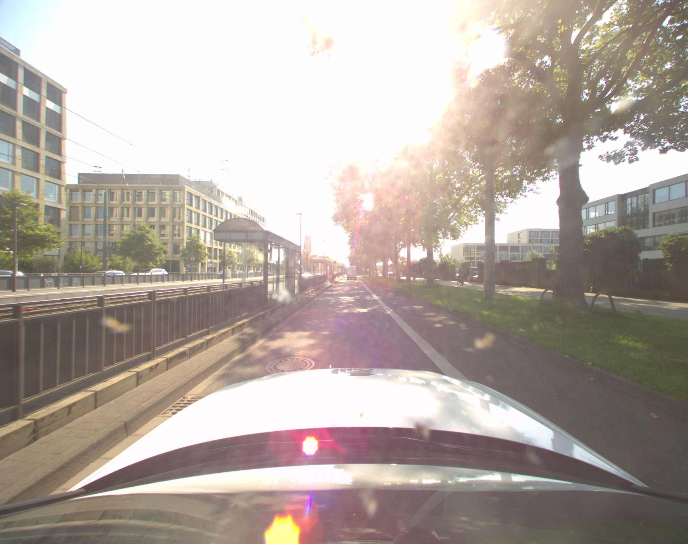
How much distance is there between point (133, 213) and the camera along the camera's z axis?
55.2 m

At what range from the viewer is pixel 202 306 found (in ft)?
15.8

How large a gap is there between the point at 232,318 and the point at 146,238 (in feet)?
130

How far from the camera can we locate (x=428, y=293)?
1462 centimetres

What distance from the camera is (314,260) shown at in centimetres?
2913

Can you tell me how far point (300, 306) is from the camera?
10.7m

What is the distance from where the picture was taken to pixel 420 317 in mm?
8268

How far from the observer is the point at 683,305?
33.5 ft

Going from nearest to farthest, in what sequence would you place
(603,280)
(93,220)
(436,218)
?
1. (603,280)
2. (436,218)
3. (93,220)

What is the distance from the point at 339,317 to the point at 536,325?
538cm

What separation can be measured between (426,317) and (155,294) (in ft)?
56.3

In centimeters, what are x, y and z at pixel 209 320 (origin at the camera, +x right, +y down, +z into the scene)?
(-272, 96, 500)

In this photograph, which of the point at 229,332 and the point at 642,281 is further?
the point at 642,281

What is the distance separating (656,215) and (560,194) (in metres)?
55.8

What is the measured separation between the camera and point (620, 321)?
646cm

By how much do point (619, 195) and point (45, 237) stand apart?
269 feet

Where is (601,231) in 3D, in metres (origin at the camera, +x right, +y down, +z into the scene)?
(15.79, -2.39, 16.11)

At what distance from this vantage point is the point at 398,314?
355 inches

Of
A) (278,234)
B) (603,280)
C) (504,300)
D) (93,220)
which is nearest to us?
(278,234)

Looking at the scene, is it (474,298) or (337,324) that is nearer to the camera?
(337,324)

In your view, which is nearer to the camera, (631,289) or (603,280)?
(631,289)

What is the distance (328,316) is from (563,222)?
8169 mm

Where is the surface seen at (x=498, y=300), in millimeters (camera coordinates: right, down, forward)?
(6775, 1340, 11641)
